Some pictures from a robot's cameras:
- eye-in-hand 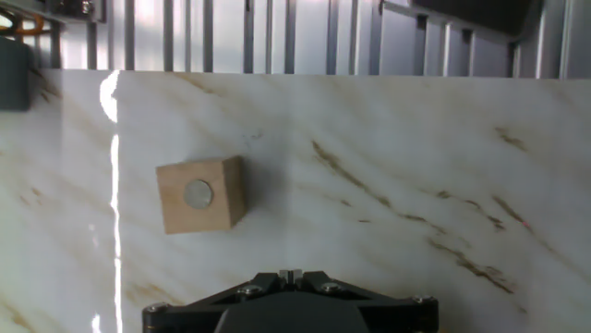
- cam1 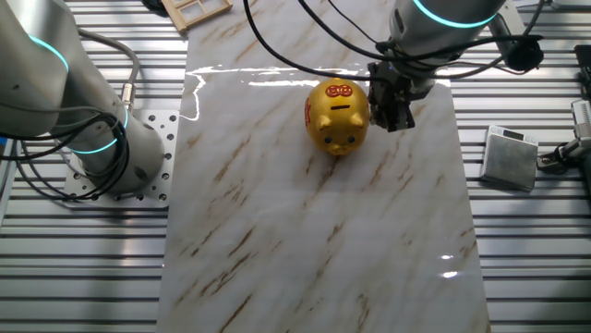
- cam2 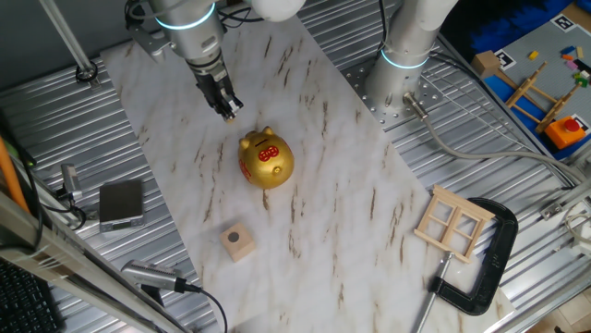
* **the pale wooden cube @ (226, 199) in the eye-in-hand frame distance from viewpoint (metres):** 0.35
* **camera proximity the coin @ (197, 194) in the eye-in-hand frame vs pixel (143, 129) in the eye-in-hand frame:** coin @ (197, 194) in the eye-in-hand frame
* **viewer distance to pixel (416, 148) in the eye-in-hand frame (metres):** 0.39
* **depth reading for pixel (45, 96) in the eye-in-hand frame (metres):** 0.43
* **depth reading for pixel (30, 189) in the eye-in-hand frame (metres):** 0.44
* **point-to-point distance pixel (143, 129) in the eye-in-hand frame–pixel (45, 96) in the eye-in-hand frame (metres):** 0.11
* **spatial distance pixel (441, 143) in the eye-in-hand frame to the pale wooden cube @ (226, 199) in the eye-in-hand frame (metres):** 0.20
